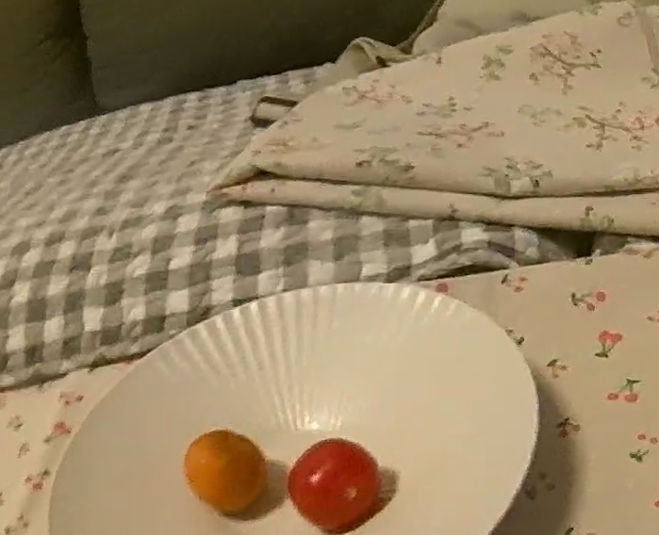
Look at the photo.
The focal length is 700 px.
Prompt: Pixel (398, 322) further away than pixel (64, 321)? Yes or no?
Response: No

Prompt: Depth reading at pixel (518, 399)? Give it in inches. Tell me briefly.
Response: Maybe 10.4 inches.

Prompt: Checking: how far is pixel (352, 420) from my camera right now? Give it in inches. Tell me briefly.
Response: Looks like 12.8 inches.

